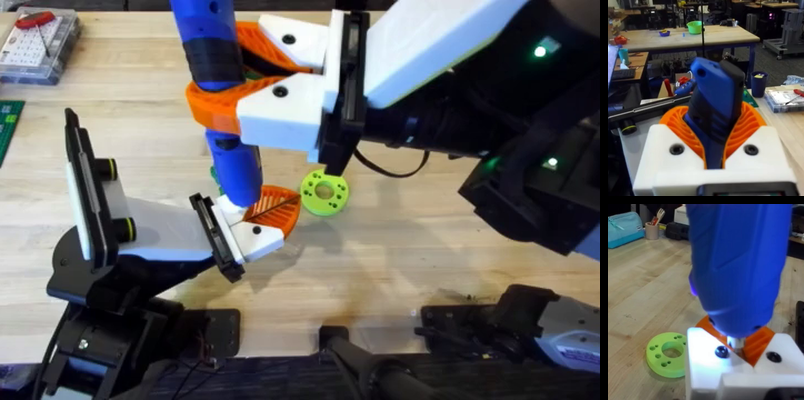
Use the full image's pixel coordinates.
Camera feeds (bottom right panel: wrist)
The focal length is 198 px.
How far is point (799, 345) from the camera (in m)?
0.393
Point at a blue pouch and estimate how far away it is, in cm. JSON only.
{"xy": [619, 228], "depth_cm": 74.2}
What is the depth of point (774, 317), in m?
0.478
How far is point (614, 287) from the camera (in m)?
0.519
